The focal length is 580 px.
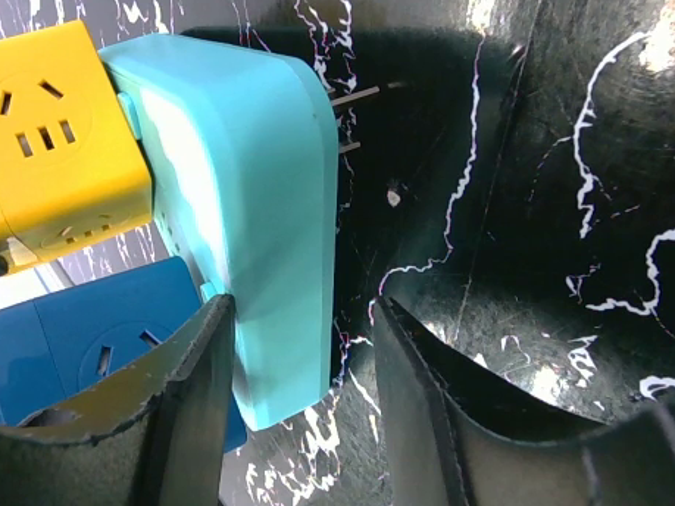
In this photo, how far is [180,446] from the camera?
86 millimetres

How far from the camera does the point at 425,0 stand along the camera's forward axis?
12.4 centimetres

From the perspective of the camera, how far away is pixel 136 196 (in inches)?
7.03

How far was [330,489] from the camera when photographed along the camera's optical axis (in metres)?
0.249

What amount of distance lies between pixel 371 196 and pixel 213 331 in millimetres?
65

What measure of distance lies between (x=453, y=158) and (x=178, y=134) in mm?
63

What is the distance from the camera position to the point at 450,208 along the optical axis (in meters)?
0.140

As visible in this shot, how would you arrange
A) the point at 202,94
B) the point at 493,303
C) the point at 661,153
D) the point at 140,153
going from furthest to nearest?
the point at 140,153
the point at 493,303
the point at 202,94
the point at 661,153

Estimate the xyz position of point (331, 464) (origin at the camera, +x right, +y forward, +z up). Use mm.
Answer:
(-3, 239, -86)

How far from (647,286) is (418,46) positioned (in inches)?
2.72

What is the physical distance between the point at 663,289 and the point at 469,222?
43 millimetres

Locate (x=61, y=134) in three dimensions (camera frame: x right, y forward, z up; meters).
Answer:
(-0.082, 0.165, 0.035)

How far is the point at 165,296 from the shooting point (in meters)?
0.163

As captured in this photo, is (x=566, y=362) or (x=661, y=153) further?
(x=566, y=362)

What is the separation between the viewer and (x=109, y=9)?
261 mm

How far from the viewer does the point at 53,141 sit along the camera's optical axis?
165 millimetres

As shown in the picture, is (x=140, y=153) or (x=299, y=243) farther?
(x=140, y=153)

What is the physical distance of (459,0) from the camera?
117 mm

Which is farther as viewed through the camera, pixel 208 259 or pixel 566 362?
pixel 208 259

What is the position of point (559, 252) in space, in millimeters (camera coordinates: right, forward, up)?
(46, 121, 0)

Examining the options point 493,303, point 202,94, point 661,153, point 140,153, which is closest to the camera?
point 661,153

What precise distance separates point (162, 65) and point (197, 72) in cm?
2.2

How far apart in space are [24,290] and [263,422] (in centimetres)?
71.1
